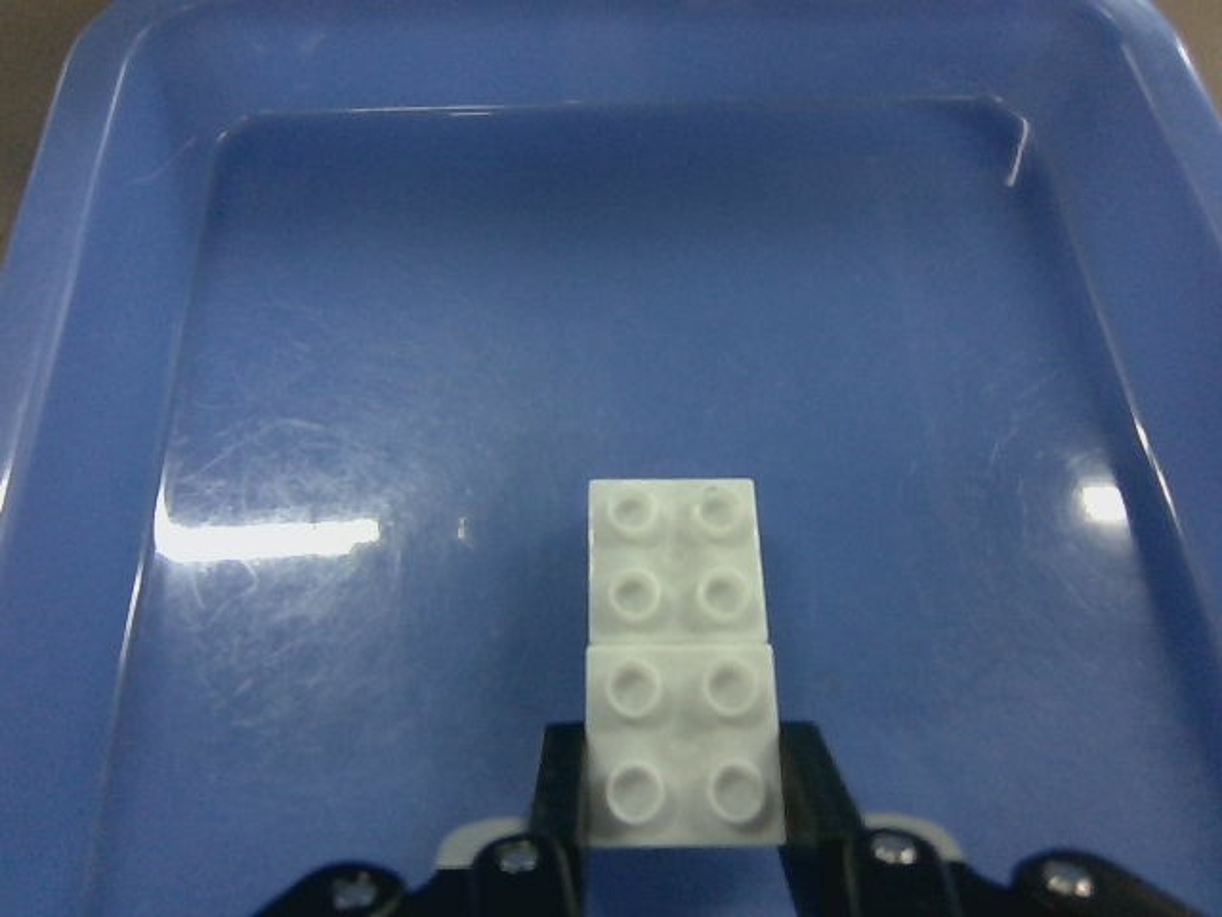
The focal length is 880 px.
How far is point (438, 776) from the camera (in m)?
0.16
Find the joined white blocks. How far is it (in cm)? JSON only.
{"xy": [678, 574], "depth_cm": 15.7}
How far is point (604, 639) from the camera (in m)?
0.15
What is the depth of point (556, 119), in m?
0.24
